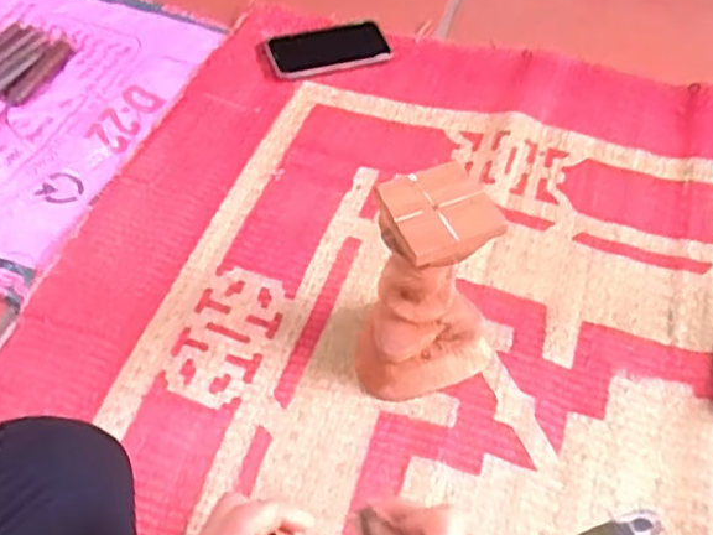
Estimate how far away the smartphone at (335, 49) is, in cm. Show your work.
Edges: (267, 61), (387, 39)
Physical size across the view ≈ 15.3 cm
Size in the image = √((387 − 267)² + (61 − 39)²) = 122 px
Focal length ≈ 760 px
Distance from the camera = focal length × physical size / size in the image = 760 × 15.3 / 122 = 95.3 cm
